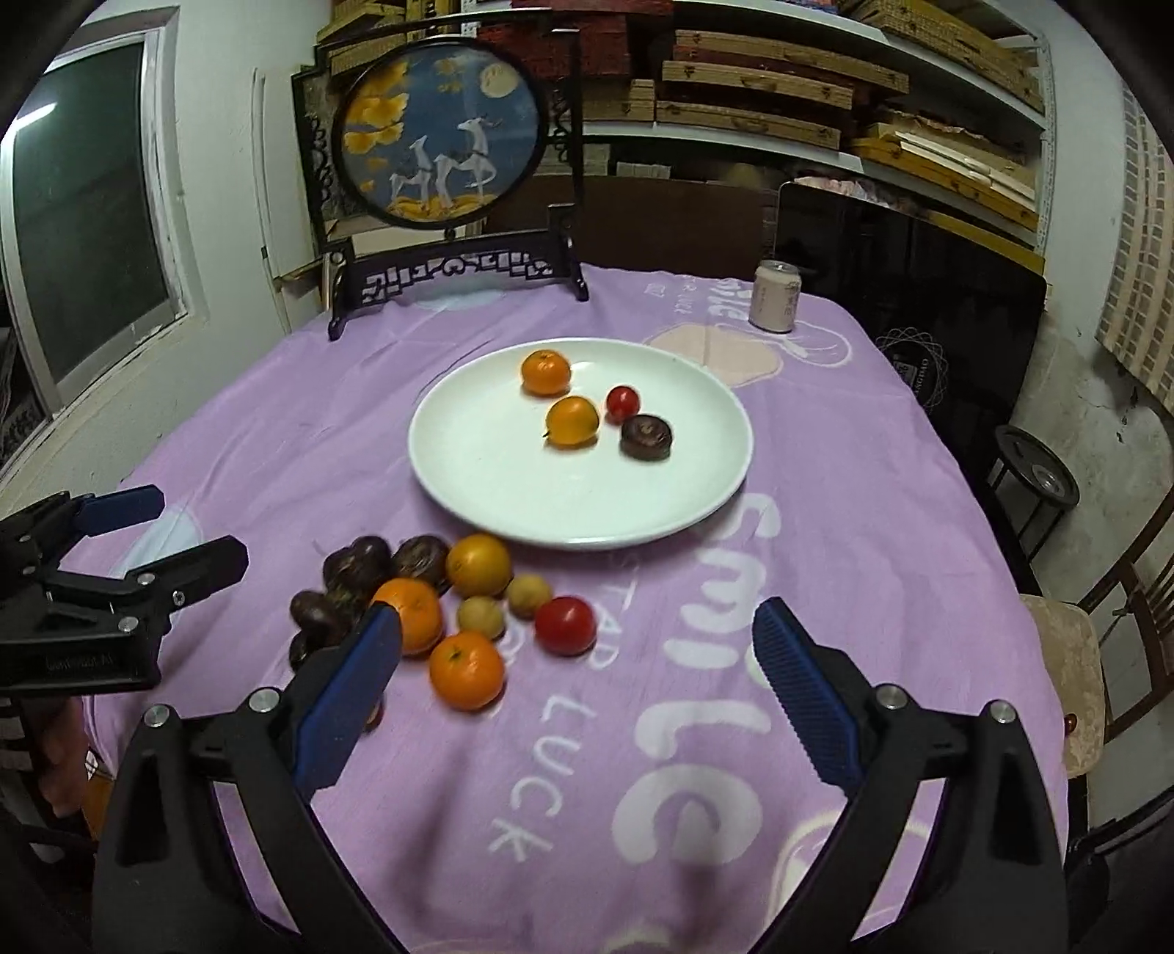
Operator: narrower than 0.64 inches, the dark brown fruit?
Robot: No.
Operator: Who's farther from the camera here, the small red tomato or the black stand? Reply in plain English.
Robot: When the small red tomato and the black stand are compared by camera distance, the farther is the black stand.
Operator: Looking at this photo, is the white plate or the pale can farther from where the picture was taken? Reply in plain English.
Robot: Comparing the white plate with the pale can, the object at greater depth is the pale can.
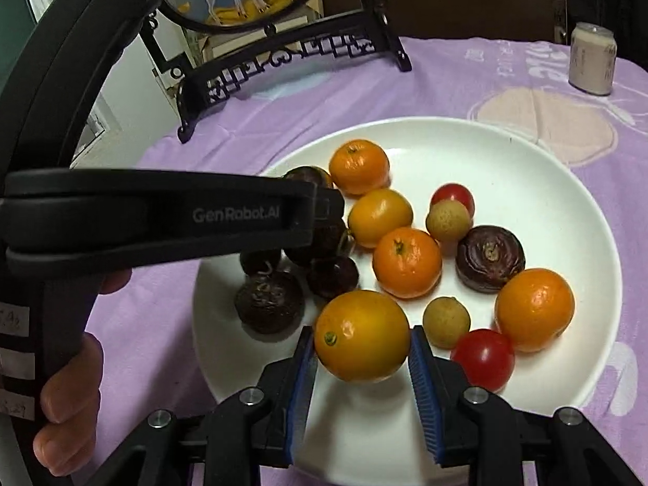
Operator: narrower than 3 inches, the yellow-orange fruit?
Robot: Yes.
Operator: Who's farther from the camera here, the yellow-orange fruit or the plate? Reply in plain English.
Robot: When the yellow-orange fruit and the plate are compared by camera distance, the farther is the plate.
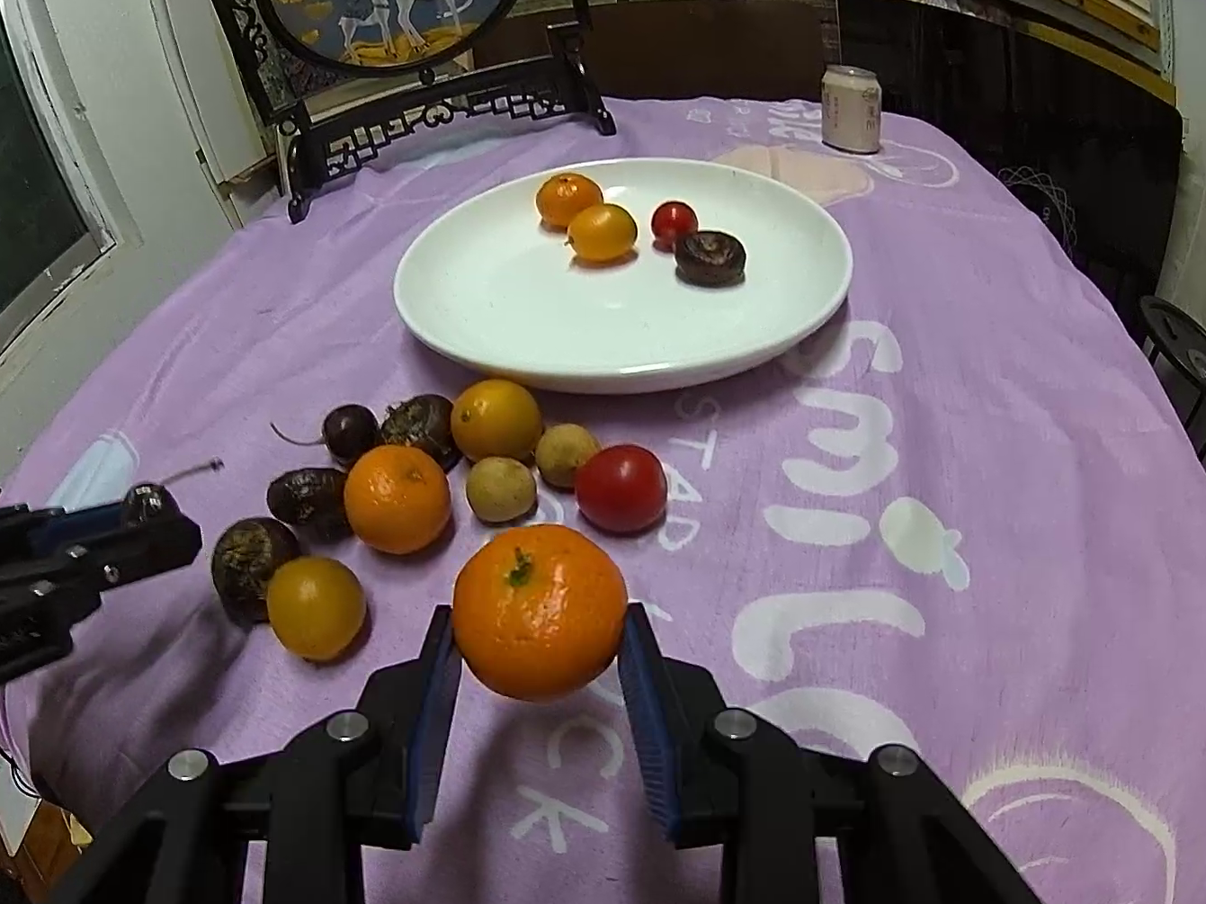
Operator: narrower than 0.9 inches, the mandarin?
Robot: No.
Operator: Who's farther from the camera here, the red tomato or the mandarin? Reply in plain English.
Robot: When the red tomato and the mandarin are compared by camera distance, the farther is the red tomato.
